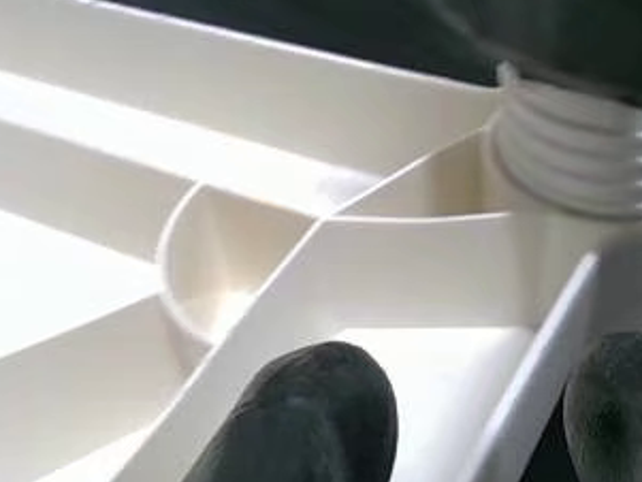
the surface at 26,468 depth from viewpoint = 0.169 meters
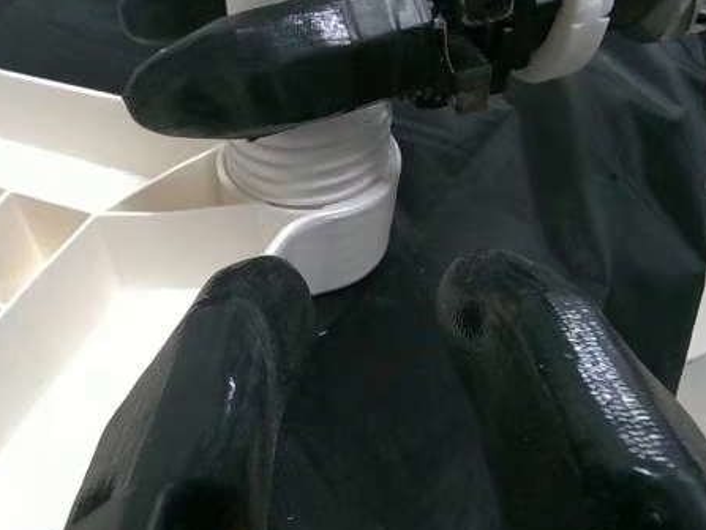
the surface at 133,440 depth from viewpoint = 0.060 meters
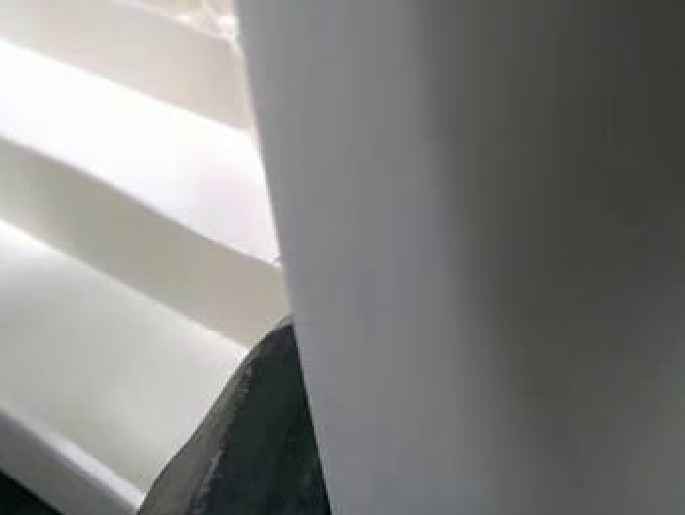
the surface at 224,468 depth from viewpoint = 0.063 meters
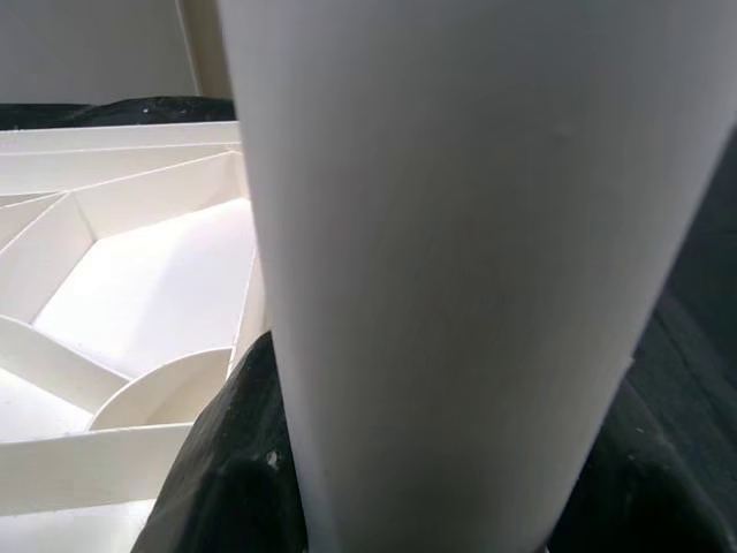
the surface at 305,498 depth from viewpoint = 0.062 meters
